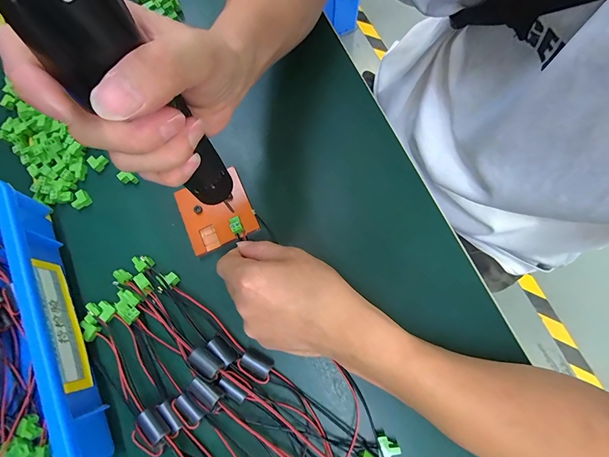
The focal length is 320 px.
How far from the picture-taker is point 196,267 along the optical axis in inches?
13.10

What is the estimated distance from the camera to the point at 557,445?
21.0 cm

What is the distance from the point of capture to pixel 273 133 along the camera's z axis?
368 millimetres

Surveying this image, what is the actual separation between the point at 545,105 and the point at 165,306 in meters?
0.340

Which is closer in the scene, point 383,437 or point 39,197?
point 383,437

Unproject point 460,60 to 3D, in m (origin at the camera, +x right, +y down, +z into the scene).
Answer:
(0.140, -0.151, 0.309)

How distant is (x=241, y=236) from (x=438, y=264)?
0.192 meters

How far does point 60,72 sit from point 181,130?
2.22 inches

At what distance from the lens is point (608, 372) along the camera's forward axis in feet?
2.831

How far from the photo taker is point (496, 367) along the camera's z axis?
24.7 centimetres

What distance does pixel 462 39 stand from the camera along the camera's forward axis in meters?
0.305

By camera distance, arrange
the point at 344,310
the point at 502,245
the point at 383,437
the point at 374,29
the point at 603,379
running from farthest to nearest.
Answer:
the point at 374,29 > the point at 603,379 > the point at 502,245 > the point at 383,437 > the point at 344,310

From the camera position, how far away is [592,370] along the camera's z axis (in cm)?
93.7

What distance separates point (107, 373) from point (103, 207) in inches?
7.10

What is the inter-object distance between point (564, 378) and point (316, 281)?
19.2 cm

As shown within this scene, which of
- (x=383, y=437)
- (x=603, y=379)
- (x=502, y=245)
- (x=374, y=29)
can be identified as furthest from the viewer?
(x=374, y=29)

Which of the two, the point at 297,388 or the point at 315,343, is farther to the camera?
the point at 297,388

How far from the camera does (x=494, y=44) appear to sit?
26.9 centimetres

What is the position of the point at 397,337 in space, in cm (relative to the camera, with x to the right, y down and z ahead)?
(6.3, 7.6, 22.7)

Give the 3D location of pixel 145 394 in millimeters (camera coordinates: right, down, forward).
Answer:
(-156, 163, 303)

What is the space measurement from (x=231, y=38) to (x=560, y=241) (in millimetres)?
414

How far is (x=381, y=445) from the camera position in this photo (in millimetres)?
270

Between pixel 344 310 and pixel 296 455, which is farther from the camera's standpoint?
pixel 296 455
